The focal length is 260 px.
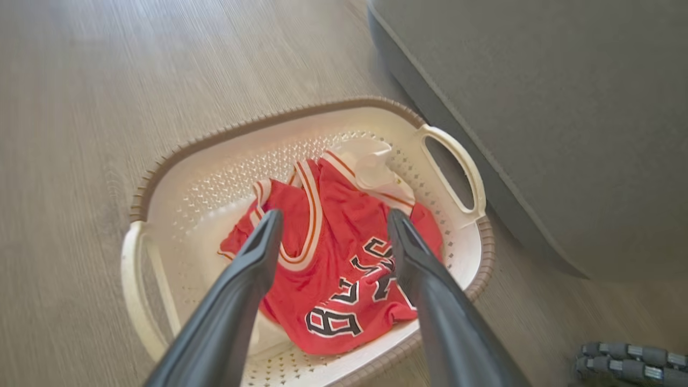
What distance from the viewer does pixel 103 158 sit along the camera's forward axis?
14.27 inches

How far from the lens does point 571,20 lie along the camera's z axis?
0.724 ft

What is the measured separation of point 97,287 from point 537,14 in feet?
1.879

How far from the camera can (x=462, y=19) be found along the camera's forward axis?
29.9 cm

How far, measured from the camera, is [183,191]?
0.245 metres

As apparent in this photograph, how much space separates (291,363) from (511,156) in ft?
1.112

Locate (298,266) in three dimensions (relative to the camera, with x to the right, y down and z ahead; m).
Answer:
(-0.050, 0.070, 0.290)

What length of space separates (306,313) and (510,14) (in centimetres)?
37.2

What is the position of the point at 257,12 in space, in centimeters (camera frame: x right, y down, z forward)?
(-17.5, -39.2, 52.1)

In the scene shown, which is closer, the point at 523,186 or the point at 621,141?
the point at 621,141

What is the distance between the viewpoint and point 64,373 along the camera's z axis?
0.887ft

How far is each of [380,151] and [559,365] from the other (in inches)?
17.99

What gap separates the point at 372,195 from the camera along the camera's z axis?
329 millimetres

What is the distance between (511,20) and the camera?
0.258 meters

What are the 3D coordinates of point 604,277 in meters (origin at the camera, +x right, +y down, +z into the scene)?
(0.321, 0.090, 0.303)

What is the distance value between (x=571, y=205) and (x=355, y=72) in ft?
1.382

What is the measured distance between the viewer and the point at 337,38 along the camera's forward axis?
1.766 feet

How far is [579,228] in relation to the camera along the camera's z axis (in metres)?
0.286

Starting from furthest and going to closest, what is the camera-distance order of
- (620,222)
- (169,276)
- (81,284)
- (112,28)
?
(112,28) → (81,284) → (620,222) → (169,276)

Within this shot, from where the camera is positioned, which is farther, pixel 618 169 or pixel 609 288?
pixel 609 288

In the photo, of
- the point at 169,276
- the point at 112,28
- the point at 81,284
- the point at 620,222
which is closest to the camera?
the point at 169,276

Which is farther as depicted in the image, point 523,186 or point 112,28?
point 112,28

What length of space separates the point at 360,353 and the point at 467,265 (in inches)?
5.43
